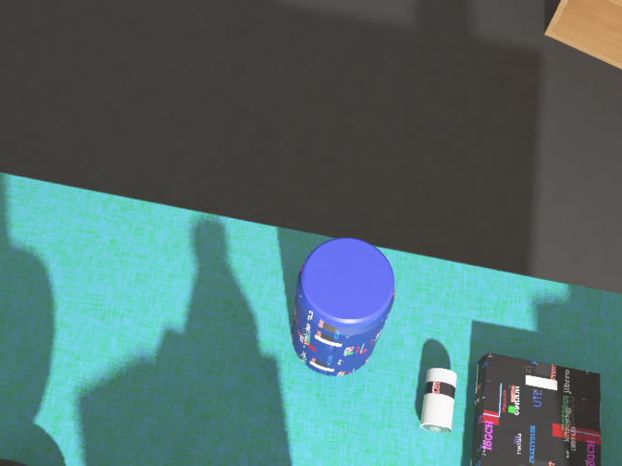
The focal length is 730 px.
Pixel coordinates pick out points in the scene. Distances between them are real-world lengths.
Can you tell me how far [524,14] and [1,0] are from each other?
1.21 metres

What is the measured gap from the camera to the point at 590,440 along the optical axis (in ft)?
2.01

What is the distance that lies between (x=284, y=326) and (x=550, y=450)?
251 millimetres

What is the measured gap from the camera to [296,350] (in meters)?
0.65

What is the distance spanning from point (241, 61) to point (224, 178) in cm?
30.6

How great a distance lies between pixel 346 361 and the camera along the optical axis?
613 millimetres

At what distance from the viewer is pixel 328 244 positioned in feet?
1.84

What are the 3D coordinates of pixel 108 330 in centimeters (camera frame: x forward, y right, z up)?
(66.2, -18.5, -8.9)

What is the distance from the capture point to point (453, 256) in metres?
1.42

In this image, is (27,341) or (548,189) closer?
(27,341)

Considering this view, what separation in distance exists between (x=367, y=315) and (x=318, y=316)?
1.46 inches

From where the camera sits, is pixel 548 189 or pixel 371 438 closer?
pixel 371 438

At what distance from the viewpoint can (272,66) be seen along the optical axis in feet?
5.28

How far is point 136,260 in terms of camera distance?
2.280 ft

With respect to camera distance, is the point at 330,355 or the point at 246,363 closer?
the point at 330,355

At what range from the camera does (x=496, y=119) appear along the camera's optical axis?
1.58 meters

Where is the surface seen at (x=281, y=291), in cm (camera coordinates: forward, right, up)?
(68.9, -2.8, -5.6)

